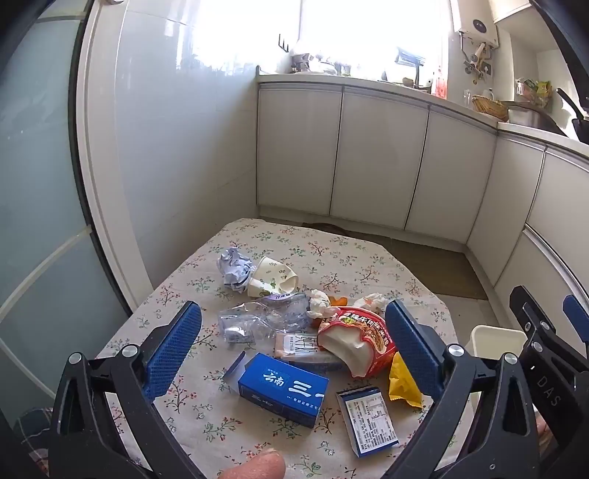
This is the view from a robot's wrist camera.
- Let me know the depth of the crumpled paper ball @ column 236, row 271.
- 40.2 centimeters
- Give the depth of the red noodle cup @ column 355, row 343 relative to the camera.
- 26.1 centimeters
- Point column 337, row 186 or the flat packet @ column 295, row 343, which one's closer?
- the flat packet @ column 295, row 343
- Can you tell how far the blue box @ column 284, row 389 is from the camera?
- 23.3 centimeters
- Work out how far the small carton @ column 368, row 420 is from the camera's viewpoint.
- 20.8 centimeters
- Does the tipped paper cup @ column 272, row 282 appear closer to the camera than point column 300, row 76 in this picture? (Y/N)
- Y
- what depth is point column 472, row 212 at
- 90.9 centimeters
